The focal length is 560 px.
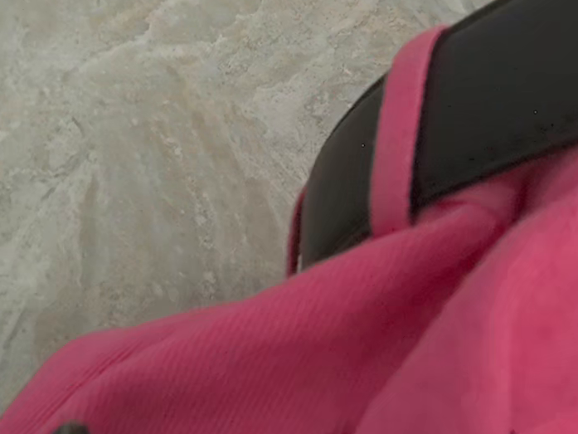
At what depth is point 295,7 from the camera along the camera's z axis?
13.64 inches

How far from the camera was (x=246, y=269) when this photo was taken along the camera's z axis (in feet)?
0.838

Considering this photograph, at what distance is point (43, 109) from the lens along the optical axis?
9.54 inches

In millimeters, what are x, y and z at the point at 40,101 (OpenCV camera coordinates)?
(-112, -49, 244)

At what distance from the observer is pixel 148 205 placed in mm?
248

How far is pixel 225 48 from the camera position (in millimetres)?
305

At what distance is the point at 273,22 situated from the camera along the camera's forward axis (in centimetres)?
33.1

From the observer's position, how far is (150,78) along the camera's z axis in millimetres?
274

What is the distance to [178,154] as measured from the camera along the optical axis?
0.264 meters

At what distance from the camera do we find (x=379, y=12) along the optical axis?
385mm

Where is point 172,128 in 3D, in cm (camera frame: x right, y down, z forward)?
(-5.7, -4.2, 26.8)

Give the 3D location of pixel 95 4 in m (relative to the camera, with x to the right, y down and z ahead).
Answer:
(-0.101, -0.104, 0.277)
